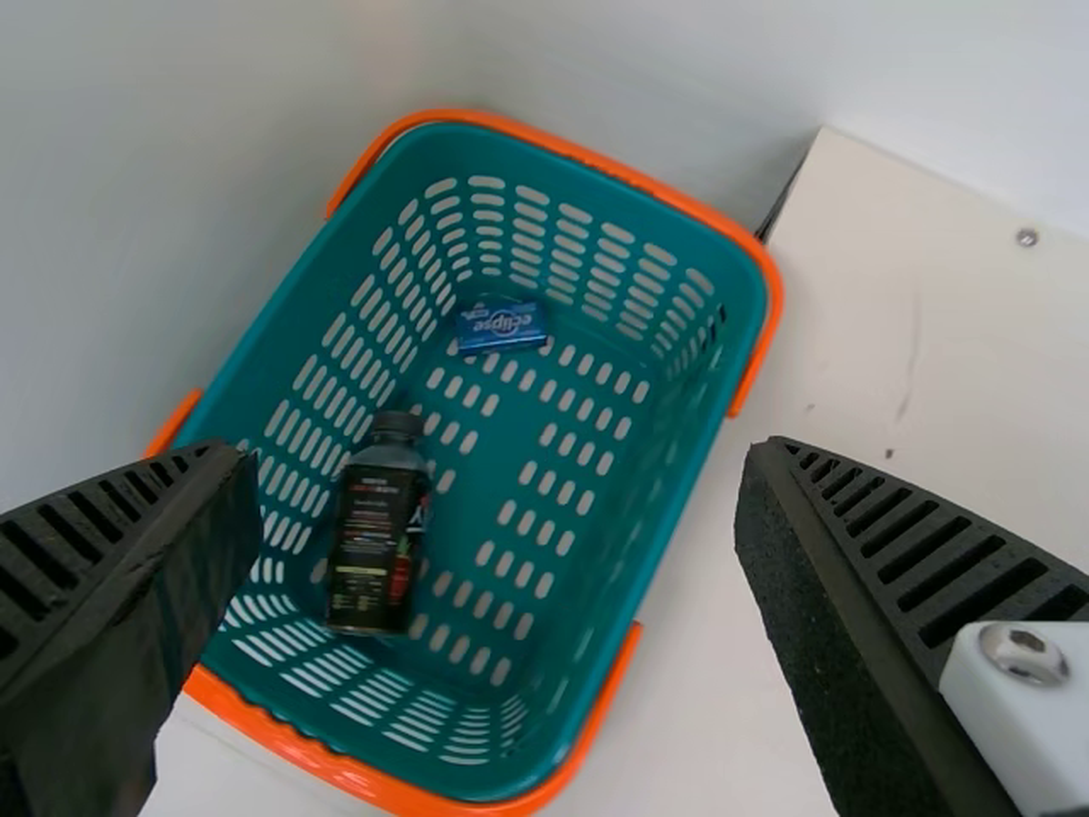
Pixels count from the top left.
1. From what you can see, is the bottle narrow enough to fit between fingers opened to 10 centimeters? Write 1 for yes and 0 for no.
1
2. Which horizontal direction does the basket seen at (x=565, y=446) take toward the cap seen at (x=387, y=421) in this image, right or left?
Left.
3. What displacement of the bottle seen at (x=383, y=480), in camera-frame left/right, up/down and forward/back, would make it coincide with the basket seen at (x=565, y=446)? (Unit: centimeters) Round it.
13 centimeters right, then 2 centimeters up, then 8 centimeters forward.
